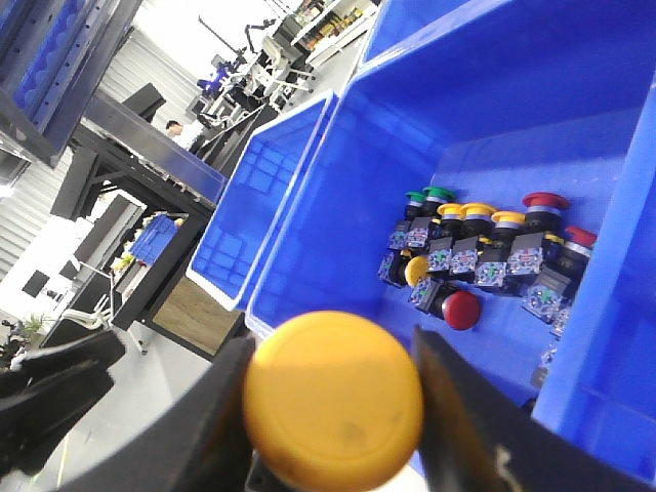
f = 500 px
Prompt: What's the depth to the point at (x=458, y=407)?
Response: Estimated at 0.082 m.

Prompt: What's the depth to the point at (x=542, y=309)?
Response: Estimated at 0.393 m.

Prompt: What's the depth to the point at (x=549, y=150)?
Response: Estimated at 0.495 m.

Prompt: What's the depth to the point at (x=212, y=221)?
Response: Estimated at 1.024 m.

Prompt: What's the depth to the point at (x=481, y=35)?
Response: Estimated at 0.438 m.

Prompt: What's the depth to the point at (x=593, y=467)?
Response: Estimated at 0.065 m.

